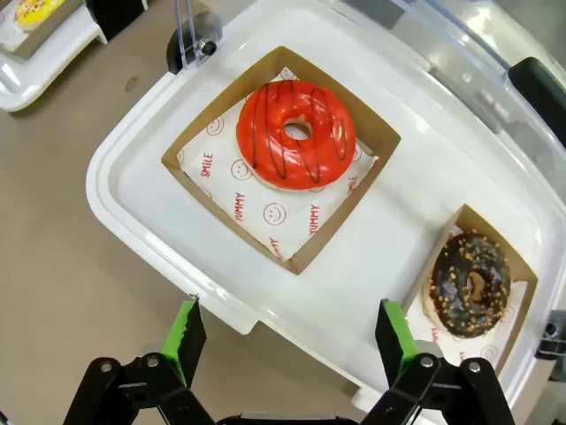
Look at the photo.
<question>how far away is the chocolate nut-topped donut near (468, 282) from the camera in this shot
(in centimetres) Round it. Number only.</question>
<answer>24</answer>
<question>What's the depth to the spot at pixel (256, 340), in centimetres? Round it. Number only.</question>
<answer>24</answer>
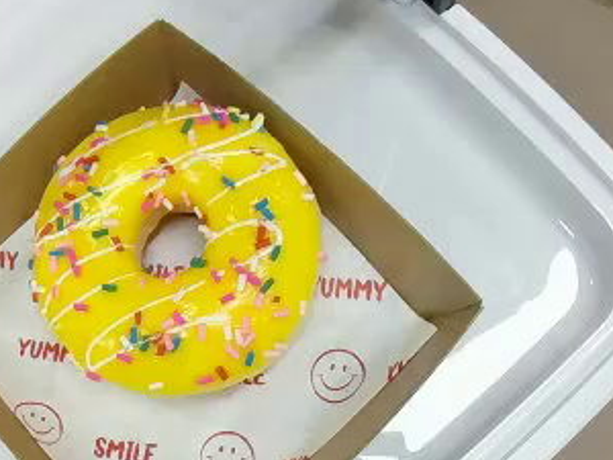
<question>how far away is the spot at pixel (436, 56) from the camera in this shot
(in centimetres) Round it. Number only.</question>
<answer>25</answer>
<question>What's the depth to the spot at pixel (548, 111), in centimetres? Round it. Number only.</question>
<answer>24</answer>
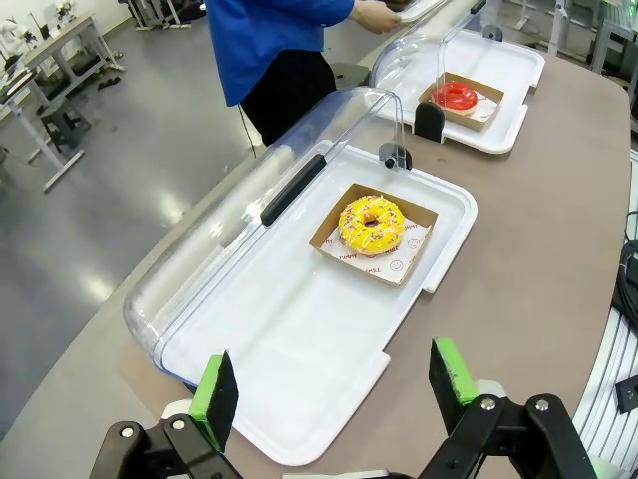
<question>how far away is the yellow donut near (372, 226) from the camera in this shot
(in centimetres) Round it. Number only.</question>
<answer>52</answer>
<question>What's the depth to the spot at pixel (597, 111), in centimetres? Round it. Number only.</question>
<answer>61</answer>
